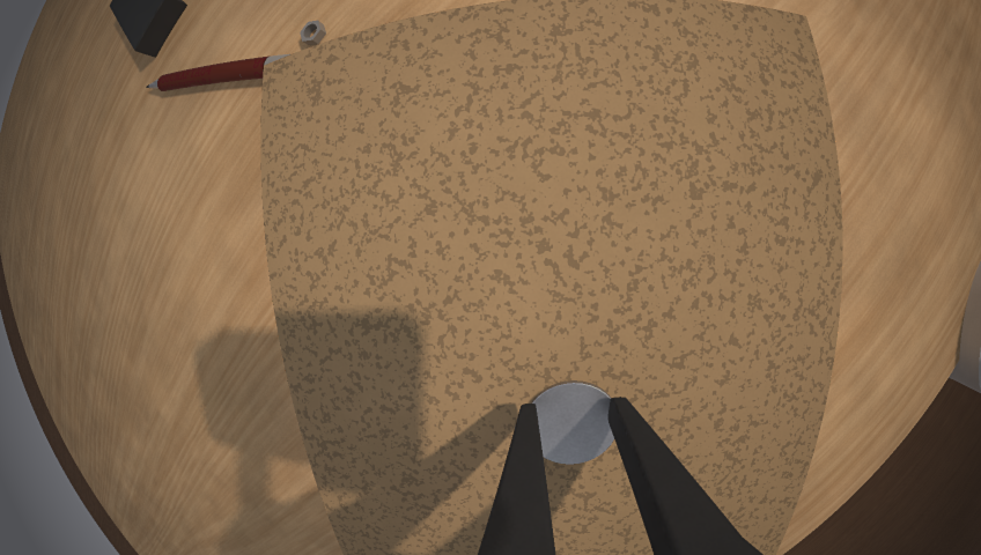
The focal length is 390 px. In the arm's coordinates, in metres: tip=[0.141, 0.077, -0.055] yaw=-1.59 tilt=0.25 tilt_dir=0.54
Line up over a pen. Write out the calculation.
Pen: at (214, 73)
Where the gripper would land: (572, 404)
Error right in the picture ≈ -0.151 m
Error up in the picture ≈ 0.126 m
Picture right, in the arm's axes = (cos(yaw), sin(yaw)) = (cos(-1.59), sin(-1.59)) = (-0.019, -1.000)
Picture up, in the arm's axes = (-sin(yaw), cos(yaw)) = (1.000, -0.019)
Move = error right * picture right + error up * picture up = -0.151 * (-0.019, -1.000) + 0.126 * (1.000, -0.019) = (0.129, 0.149) m
Goal = tip + move = (0.141, 0.077) + (0.129, 0.149) = (0.270, 0.226) m
Distance to move = sqrt(0.129^2 + 0.149^2) = 0.197 m
Lined up before the move (within 0.02 m)? 0.197 >= 0.02, so no
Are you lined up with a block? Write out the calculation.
Block: at (148, 22)
Where the gripper would land: (572, 404)
Error right in the picture ≈ -0.218 m
Error up in the picture ≈ 0.182 m
Picture right, in the arm's axes = (cos(yaw), sin(yaw)) = (cos(-1.59), sin(-1.59)) = (-0.019, -1.000)
Picture up, in the arm's axes = (-sin(yaw), cos(yaw)) = (1.000, -0.019)
Move = error right * picture right + error up * picture up = -0.218 * (-0.019, -1.000) + 0.182 * (1.000, -0.019) = (0.186, 0.215) m
Goal = tip + move = (0.141, 0.077) + (0.186, 0.215) = (0.327, 0.292) m
Distance to move = sqrt(0.186^2 + 0.215^2) = 0.284 m
Lined up (within 0.02 m)? 0.284 >= 0.02, so no
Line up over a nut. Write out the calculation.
Nut: at (317, 35)
Where the gripper would land: (572, 404)
Error right in the picture ≈ -0.093 m
Error up in the picture ≈ 0.129 m
Picture right, in the arm's axes = (cos(yaw), sin(yaw)) = (cos(-1.59), sin(-1.59)) = (-0.019, -1.000)
Picture up, in the arm's axes = (-sin(yaw), cos(yaw)) = (1.000, -0.019)
Move = error right * picture right + error up * picture up = -0.093 * (-0.019, -1.000) + 0.129 * (1.000, -0.019) = (0.131, 0.091) m
Goal = tip + move = (0.141, 0.077) + (0.131, 0.091) = (0.272, 0.168) m
Distance to move = sqrt(0.131^2 + 0.091^2) = 0.160 m
Lined up before the move (within 0.02 m)? 0.160 >= 0.02, so no
